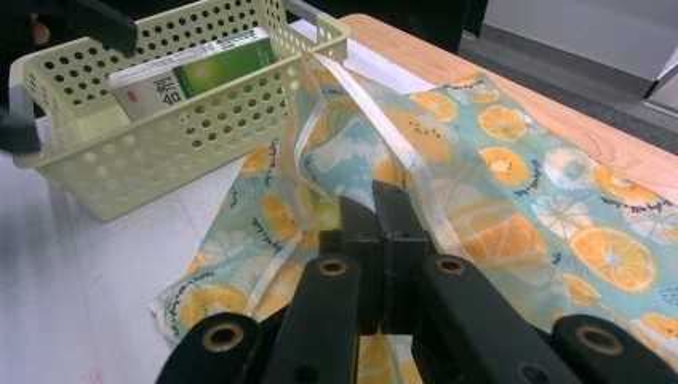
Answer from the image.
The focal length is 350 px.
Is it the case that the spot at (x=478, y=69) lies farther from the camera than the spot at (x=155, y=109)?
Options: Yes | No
Yes
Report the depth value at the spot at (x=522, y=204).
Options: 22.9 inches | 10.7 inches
10.7 inches
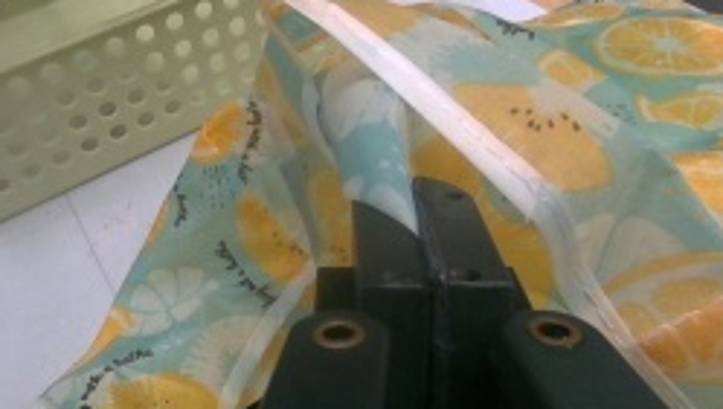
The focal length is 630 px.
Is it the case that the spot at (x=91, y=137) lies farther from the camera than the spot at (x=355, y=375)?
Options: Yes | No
Yes
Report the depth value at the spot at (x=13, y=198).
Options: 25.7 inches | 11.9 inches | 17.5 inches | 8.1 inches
11.9 inches
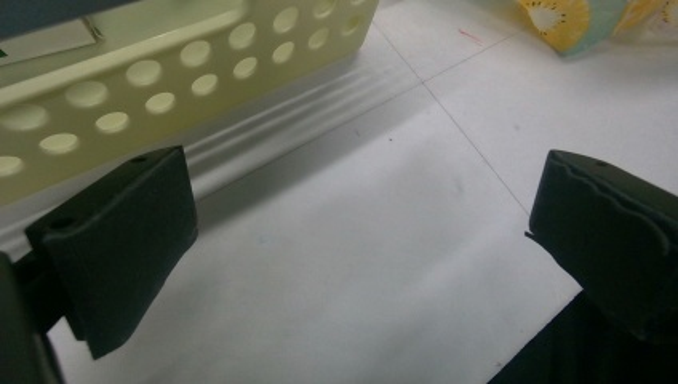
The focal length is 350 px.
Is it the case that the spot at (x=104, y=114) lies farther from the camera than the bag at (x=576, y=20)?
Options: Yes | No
No
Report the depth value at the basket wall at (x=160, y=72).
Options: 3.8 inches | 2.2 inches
3.8 inches
